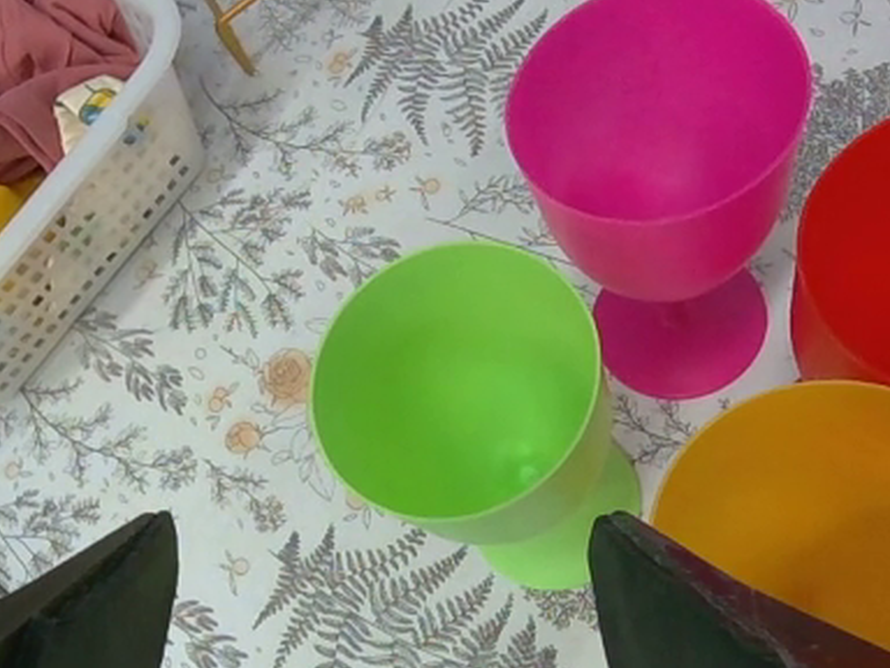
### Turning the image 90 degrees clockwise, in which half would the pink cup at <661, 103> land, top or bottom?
bottom

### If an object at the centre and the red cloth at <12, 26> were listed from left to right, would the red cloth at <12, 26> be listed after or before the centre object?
before

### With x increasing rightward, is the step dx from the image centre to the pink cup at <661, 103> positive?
yes

